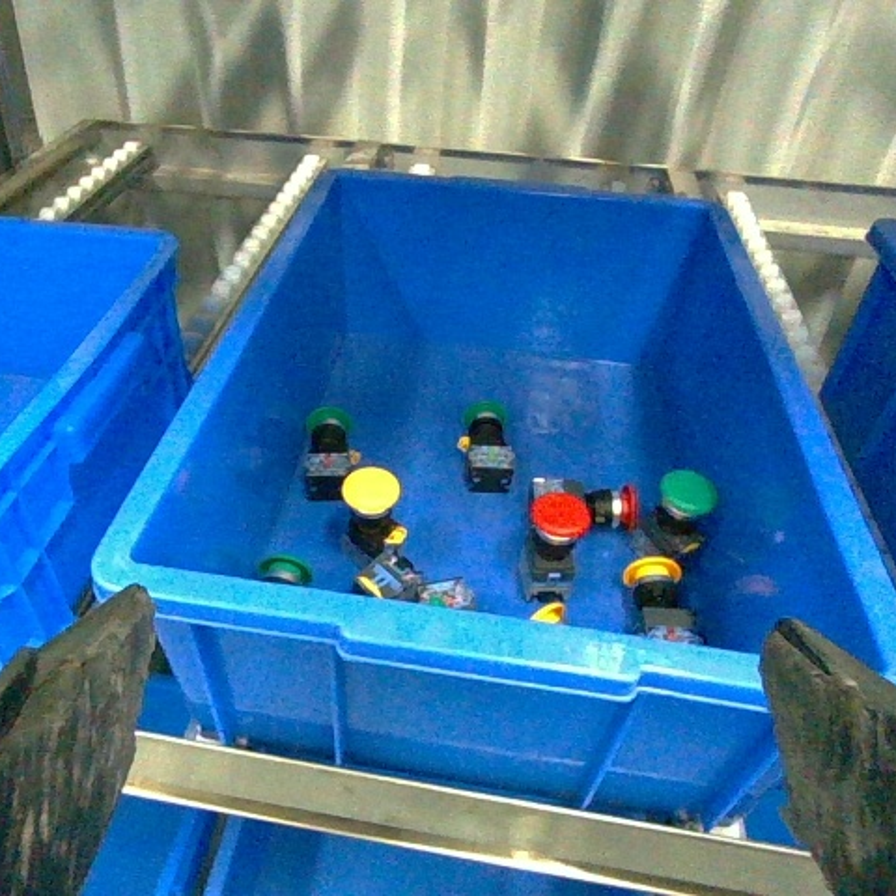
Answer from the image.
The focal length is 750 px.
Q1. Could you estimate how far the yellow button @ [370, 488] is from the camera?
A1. 53.6 centimeters

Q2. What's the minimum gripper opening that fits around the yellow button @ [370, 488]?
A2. 4.1 centimeters

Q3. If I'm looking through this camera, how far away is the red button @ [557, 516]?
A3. 51.9 centimeters

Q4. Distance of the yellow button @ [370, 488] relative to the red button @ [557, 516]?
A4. 13.3 centimeters

